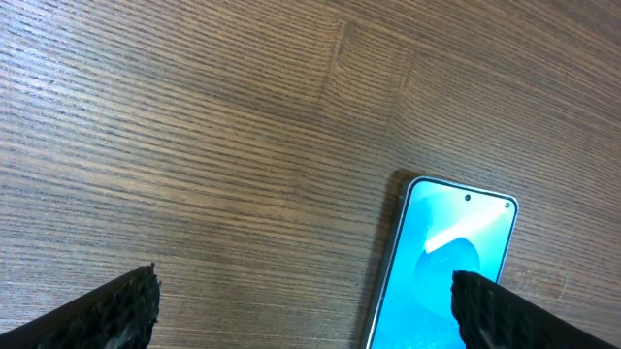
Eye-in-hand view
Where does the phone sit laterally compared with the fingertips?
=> Right: 2.9 inches.
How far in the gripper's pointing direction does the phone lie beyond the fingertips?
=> ~2.4 inches.
